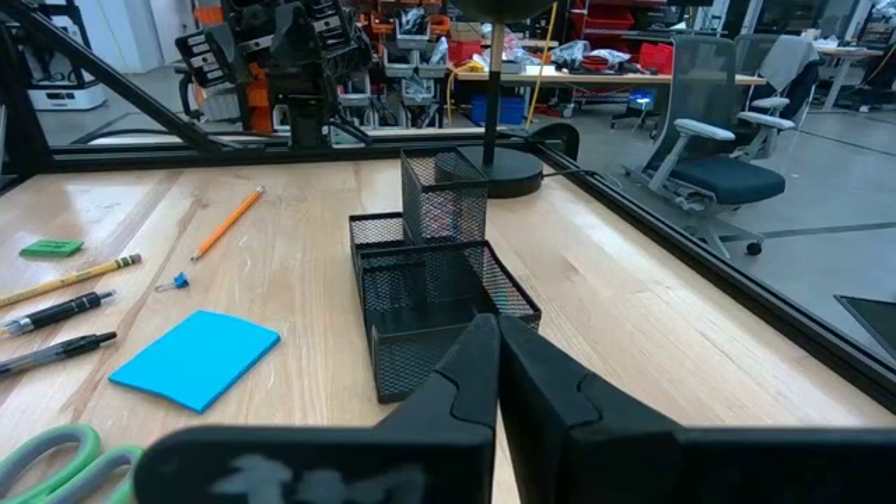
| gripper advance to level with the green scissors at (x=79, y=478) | 6.8 centimetres |
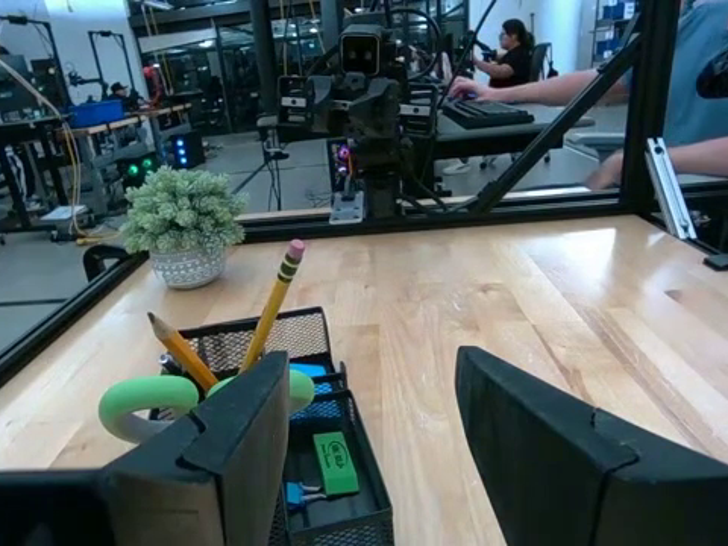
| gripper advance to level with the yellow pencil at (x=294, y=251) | 11.7 centimetres |
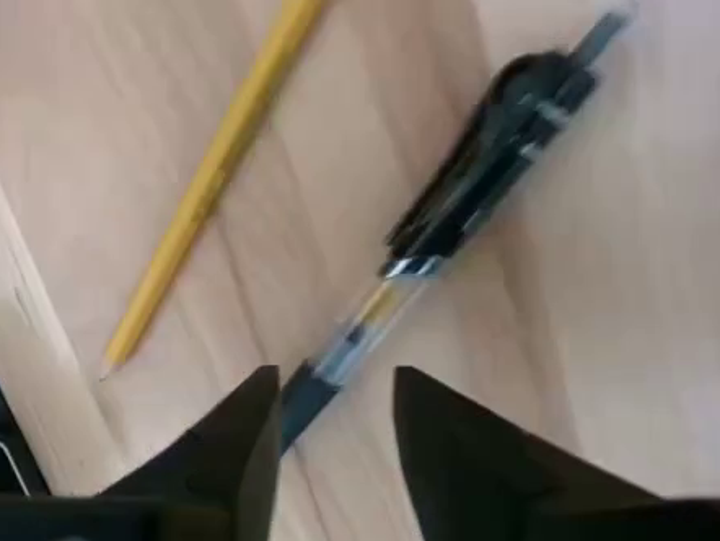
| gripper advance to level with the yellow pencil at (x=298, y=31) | 2.9 centimetres |
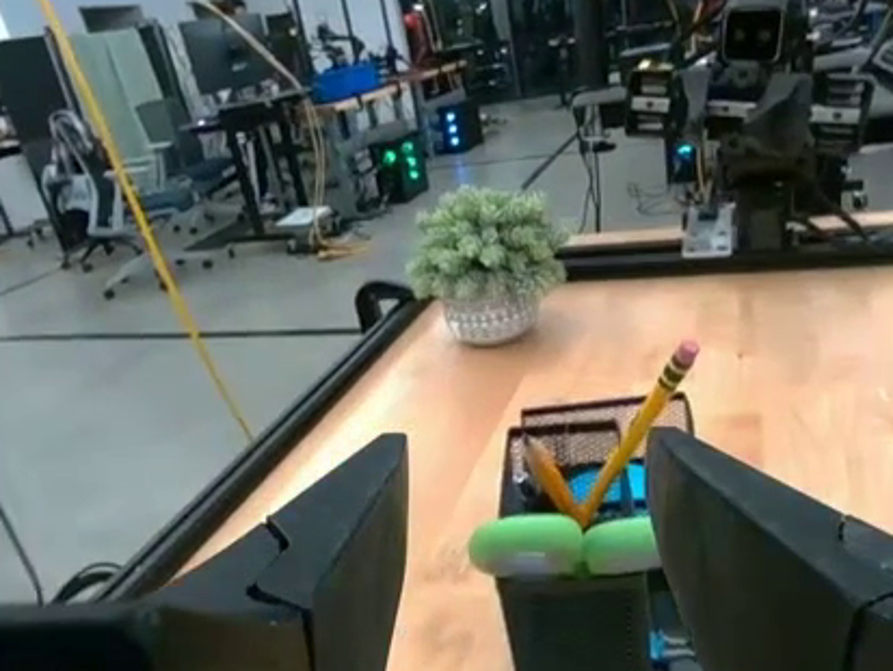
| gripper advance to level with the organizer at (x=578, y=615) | 8.4 centimetres |
